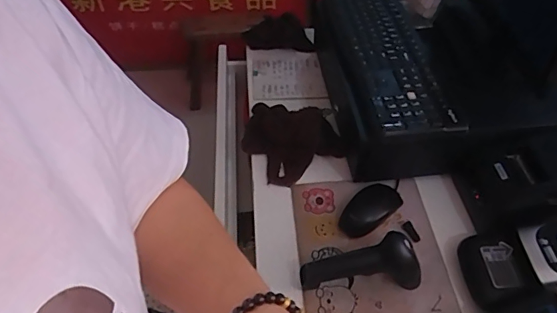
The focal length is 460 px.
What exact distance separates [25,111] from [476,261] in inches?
23.03

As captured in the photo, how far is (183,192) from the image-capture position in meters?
0.37

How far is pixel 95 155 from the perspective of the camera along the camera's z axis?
242mm

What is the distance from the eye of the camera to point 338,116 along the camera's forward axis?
31.83 inches

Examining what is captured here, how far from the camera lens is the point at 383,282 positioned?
0.62 m

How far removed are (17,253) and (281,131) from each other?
0.63m

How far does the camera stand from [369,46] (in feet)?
2.55

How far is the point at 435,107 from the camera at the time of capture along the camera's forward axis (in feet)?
2.22

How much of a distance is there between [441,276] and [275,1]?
1.59 meters

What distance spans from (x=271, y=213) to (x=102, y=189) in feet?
1.61

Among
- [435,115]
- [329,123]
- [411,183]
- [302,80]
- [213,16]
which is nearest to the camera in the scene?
[435,115]

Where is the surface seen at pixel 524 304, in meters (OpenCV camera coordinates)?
(0.297, 0.178, 0.512)

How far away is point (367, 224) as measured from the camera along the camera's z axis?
679 mm

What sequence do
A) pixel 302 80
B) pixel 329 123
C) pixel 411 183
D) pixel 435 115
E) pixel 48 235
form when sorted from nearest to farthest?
pixel 48 235 < pixel 435 115 < pixel 411 183 < pixel 329 123 < pixel 302 80

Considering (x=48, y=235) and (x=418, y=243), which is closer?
(x=48, y=235)

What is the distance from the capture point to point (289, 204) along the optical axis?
72.8 cm

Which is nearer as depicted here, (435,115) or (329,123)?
(435,115)

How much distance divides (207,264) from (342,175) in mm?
489

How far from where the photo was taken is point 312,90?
902 mm

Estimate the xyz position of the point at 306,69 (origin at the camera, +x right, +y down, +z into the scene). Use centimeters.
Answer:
(6.1, -18.2, 95.8)

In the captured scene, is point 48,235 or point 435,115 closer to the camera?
point 48,235

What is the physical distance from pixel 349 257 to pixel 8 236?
18.47 inches

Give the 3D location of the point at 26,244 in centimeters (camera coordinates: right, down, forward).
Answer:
(-9.4, 3.4, 18.8)
